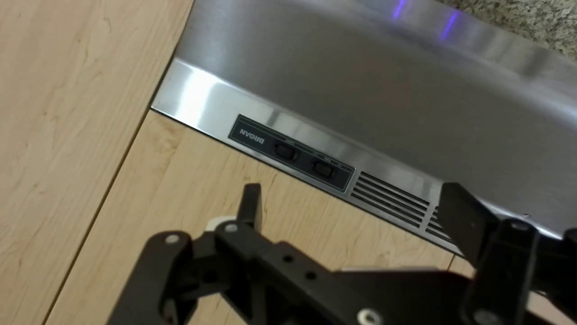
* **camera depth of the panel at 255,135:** 36.9 cm
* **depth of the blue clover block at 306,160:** No blue clover block in this image
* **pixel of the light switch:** 286,150
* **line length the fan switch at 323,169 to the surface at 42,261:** 34.2 cm
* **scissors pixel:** No scissors visible
